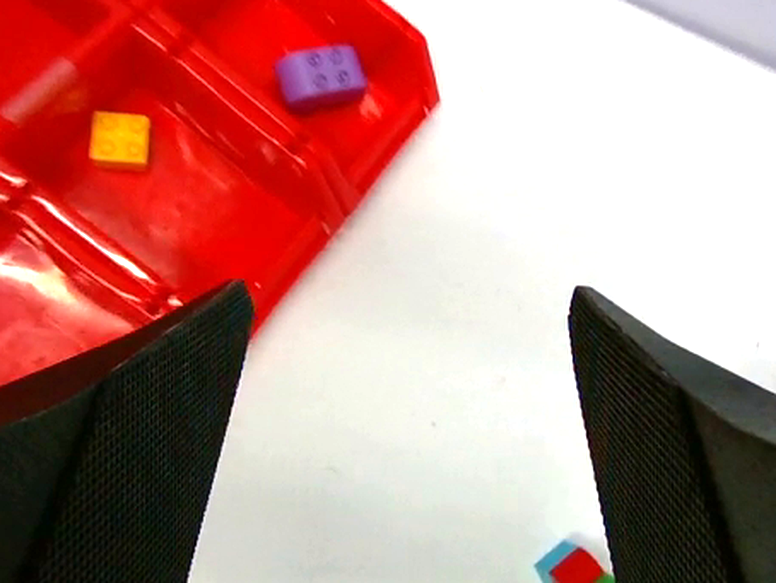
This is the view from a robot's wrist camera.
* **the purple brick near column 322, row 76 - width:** 1.6in
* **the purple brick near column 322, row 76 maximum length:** 2.3in
